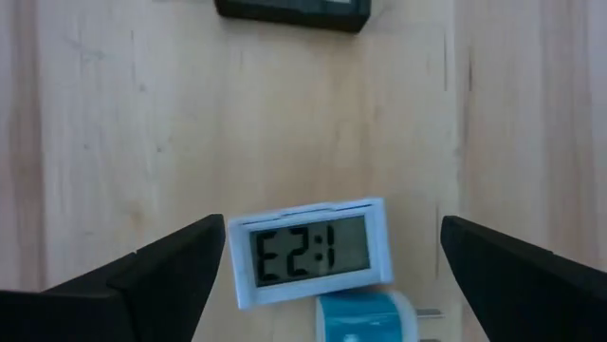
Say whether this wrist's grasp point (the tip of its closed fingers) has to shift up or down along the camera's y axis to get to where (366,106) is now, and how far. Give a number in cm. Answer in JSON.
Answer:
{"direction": "up", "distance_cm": 5.1}

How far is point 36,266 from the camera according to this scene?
0.13 meters

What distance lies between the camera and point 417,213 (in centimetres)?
14.7

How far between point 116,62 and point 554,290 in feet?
0.55

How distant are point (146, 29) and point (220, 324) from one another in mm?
133

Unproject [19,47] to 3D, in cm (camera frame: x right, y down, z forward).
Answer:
(-12.2, -5.3, 13.0)

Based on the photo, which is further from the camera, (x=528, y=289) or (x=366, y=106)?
(x=366, y=106)

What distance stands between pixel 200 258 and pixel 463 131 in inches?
5.25

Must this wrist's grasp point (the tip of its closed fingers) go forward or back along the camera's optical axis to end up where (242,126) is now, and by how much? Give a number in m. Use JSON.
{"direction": "forward", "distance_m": 0.026}

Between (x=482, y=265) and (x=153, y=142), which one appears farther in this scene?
(x=153, y=142)

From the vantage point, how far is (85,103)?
0.13 m

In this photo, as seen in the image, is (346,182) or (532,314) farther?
(346,182)

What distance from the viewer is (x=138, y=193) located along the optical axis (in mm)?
131

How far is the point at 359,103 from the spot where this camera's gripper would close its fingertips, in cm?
6.5

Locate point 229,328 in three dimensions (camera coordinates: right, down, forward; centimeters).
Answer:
(-3.5, 6.9, 13.7)

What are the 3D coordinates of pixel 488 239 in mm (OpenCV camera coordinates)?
(50, 18, 84)

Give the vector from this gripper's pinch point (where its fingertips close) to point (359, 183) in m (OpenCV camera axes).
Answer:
(0.015, -0.014, 0.035)

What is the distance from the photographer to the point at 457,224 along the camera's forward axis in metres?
0.10

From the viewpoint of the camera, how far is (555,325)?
2.53 inches

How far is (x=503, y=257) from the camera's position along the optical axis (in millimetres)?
78

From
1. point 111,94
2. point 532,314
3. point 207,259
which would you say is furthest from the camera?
point 111,94

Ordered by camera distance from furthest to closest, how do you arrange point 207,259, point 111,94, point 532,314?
1. point 111,94
2. point 207,259
3. point 532,314

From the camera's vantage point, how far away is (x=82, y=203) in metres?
0.13

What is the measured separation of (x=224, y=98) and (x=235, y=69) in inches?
0.54

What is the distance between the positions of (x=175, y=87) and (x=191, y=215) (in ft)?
0.18

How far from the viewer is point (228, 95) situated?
0.444ft
